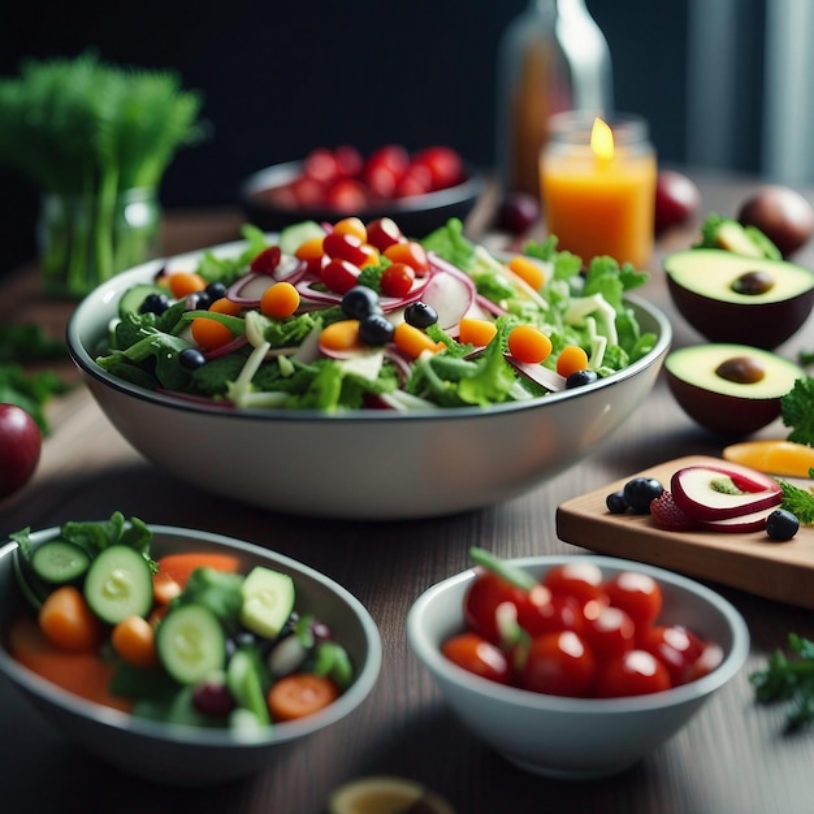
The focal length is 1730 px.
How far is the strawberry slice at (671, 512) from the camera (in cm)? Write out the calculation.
Edge pixels: (663, 491), (695, 529)
True size ≈ 2.2 cm
Size in pixels = sqrt((695 - 663)^2 + (529 - 491)^2) = 50 px
Distance = focal length * true size / size in pixels = 1730 * 2.2 / 50 = 76.1 cm
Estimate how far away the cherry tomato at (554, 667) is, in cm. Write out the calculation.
Edge pixels: (521, 671), (595, 671)
True size ≈ 2.7 cm
Size in pixels = 595 - 521 = 74 px
Distance = focal length * true size / size in pixels = 1730 * 2.7 / 74 = 63.1 cm
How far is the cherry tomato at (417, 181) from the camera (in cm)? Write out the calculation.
Edge pixels: (397, 188), (433, 188)
True size ≈ 2.8 cm
Size in pixels = 433 - 397 = 36 px
Distance = focal length * true size / size in pixels = 1730 * 2.8 / 36 = 134.6 cm
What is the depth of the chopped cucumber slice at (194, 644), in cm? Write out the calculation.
Edge pixels: (190, 604), (190, 684)
True size ≈ 3.0 cm
Size in pixels = 684 - 604 = 80 px
Distance = focal length * true size / size in pixels = 1730 * 3.0 / 80 = 64.9 cm
